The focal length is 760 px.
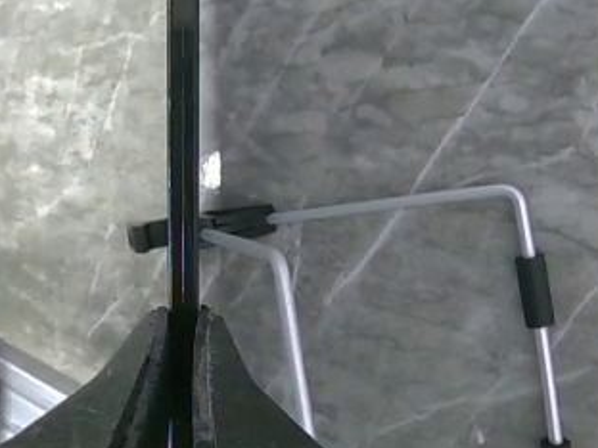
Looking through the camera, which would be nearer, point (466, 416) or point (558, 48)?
point (558, 48)

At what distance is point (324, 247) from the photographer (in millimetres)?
332

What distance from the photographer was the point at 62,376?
43.0 cm

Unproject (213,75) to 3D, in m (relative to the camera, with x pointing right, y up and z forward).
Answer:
(-0.040, 0.068, 0.346)

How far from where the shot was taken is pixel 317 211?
330 millimetres

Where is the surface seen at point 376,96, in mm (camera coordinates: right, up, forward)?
(30, 51, 310)

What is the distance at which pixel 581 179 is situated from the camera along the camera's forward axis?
27.9cm

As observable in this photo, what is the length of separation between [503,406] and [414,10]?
159 millimetres

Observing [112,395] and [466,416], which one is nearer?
[112,395]

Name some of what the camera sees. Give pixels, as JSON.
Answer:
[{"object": "wire stand", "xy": [537, 293]}]

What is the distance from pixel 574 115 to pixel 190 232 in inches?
7.38

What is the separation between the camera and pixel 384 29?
30.5cm

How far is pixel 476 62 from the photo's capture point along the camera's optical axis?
0.290m

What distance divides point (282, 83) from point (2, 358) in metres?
0.262

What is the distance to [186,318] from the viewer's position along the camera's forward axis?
0.133 meters

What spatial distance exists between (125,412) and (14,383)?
1.314 feet

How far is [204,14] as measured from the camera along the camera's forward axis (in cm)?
34.4

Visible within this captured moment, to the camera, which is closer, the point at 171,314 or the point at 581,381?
the point at 171,314
